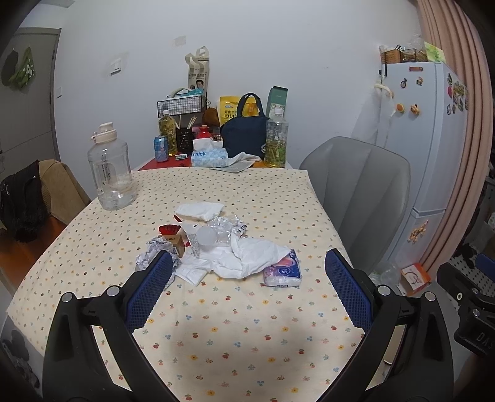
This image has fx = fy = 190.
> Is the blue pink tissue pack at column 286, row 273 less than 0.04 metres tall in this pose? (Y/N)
Y
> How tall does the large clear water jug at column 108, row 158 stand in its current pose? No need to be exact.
The large clear water jug at column 108, row 158 rises 0.20 metres from the work surface.
